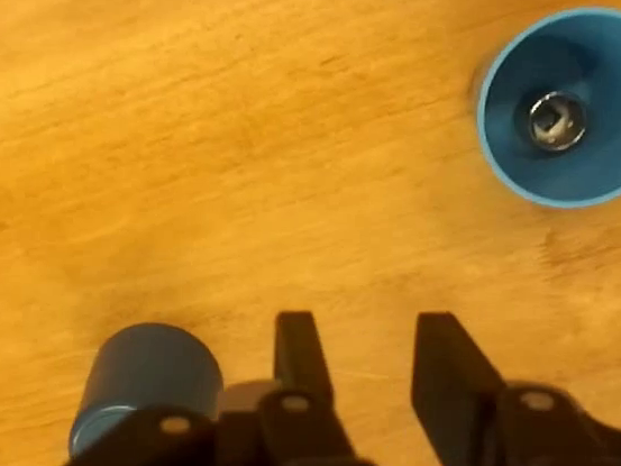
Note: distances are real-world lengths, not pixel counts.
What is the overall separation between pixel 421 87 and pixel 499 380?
296 millimetres

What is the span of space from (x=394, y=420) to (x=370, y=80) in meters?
0.188

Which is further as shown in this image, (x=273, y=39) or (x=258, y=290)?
(x=258, y=290)

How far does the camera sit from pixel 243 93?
0.425m

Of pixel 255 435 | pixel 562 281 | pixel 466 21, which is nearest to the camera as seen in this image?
pixel 255 435

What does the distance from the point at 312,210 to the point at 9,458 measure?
0.239m

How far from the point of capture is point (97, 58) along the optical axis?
0.423 m

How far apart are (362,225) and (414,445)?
0.132 metres

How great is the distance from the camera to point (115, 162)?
435 mm

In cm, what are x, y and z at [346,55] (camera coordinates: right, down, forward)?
(1.7, -8.8, 41.9)

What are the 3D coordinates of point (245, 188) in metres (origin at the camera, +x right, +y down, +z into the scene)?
(-0.035, -0.024, 0.436)

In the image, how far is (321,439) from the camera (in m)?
0.117

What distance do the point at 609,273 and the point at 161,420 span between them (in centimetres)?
36.8

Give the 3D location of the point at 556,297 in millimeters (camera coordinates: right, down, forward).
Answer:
(128, 34, 446)

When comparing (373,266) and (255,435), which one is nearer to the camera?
(255,435)

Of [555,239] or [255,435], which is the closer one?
[255,435]

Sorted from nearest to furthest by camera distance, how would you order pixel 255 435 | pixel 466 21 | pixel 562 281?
pixel 255 435
pixel 466 21
pixel 562 281

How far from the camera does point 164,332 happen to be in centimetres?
44.9

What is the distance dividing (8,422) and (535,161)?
12.93 inches

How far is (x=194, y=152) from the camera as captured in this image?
433 millimetres

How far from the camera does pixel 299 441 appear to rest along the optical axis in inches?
4.57

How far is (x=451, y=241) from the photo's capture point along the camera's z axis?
1.444 feet

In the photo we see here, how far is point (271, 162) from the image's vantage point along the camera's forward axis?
1.420ft
